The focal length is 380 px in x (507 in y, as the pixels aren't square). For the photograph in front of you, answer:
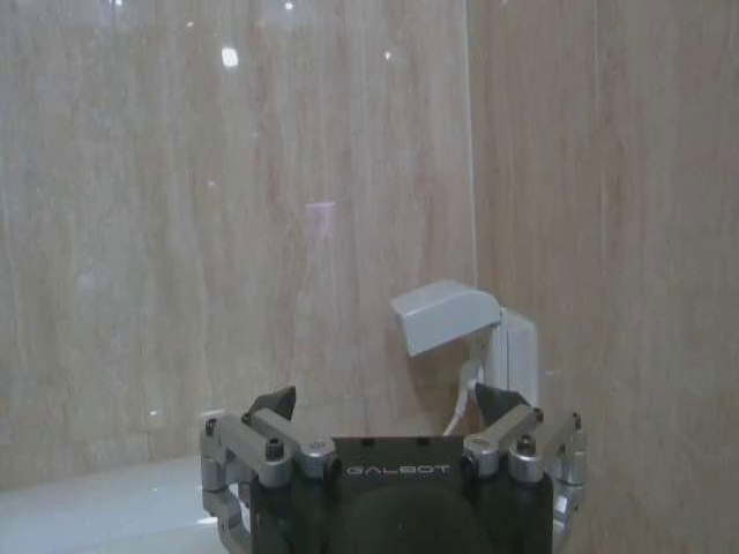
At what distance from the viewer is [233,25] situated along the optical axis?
20.12 inches

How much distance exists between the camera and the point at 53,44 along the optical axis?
1.571 ft

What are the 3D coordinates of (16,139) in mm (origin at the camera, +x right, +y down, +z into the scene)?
(-455, -138, 469)

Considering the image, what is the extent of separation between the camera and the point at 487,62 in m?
0.498

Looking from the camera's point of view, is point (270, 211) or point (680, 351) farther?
point (270, 211)

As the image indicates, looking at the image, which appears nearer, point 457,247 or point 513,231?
point 513,231

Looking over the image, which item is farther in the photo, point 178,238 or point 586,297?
point 178,238

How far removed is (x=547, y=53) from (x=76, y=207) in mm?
580

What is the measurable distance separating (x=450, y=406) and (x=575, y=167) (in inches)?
12.01

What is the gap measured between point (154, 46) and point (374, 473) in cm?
55.6

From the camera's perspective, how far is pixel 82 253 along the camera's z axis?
1.558 ft

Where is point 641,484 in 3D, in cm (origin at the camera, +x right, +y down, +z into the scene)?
(21.1, 11.8, 28.9)

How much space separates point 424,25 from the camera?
55.0 centimetres

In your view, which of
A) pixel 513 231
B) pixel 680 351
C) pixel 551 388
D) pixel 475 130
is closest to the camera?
pixel 680 351

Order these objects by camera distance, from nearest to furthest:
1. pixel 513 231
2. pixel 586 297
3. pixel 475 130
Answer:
pixel 586 297, pixel 513 231, pixel 475 130

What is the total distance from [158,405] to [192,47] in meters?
0.364

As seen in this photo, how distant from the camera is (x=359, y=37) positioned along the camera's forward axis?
53.5 cm

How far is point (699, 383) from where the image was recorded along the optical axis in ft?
0.785

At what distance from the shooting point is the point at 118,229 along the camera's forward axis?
48.1 cm

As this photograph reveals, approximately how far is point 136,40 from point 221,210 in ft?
0.670

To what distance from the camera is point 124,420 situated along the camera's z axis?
0.478 metres

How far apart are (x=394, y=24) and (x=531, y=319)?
1.212 feet

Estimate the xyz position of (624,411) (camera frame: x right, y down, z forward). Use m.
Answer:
(0.205, 0.079, 0.301)
